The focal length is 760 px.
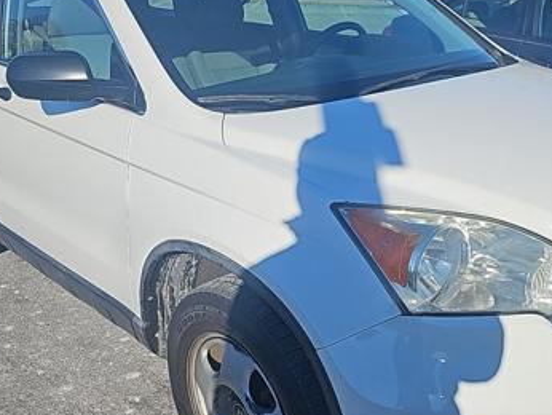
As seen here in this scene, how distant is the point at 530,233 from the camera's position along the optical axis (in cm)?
194

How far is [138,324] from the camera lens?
114 inches

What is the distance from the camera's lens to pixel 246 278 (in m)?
2.22

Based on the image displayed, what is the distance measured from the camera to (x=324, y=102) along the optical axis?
2.55 meters

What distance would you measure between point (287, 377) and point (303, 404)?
0.29 ft

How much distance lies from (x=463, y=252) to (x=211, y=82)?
1.16 meters

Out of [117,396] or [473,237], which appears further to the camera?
[117,396]

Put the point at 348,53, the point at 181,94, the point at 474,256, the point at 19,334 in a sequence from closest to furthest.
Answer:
the point at 474,256
the point at 181,94
the point at 348,53
the point at 19,334

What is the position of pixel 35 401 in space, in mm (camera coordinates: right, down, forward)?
(-1028, 835, 3308)

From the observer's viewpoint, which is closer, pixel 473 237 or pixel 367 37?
pixel 473 237

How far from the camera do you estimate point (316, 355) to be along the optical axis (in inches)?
79.5

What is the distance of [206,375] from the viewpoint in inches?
102

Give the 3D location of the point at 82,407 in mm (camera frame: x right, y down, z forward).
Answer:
(-819, 851, 3249)

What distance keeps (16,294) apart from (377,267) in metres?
2.94

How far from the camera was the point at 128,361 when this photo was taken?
142 inches

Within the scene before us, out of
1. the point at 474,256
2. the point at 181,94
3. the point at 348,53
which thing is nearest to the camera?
the point at 474,256

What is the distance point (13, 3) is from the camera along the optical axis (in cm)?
354

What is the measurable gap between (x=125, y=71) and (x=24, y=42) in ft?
3.13

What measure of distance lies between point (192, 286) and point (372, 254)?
94 cm

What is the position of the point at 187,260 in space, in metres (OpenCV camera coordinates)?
(-0.31, 0.19, 2.66)

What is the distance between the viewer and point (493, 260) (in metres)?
1.95

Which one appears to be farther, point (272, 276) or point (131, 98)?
point (131, 98)

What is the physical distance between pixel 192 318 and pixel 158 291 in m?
0.38
